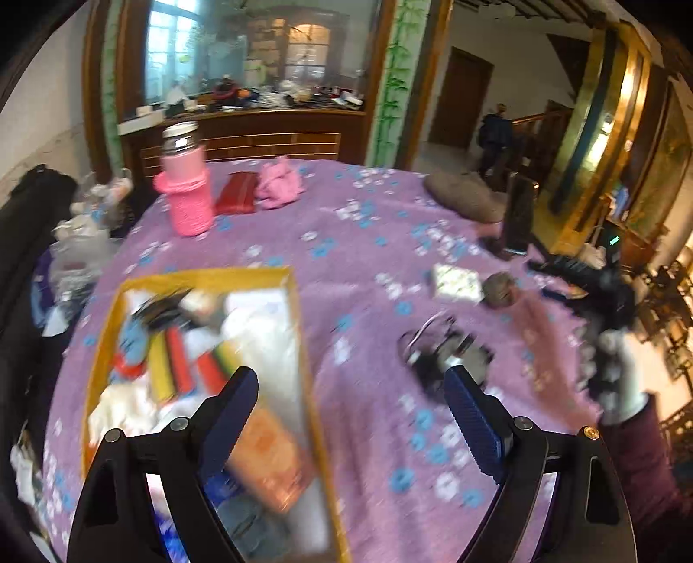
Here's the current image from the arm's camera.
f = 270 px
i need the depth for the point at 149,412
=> 18.0 centimetres
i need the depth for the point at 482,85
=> 285.6 centimetres
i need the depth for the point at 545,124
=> 206.6 centimetres
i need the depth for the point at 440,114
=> 337.4 centimetres
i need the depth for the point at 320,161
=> 63.1 centimetres
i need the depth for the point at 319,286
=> 35.1 centimetres
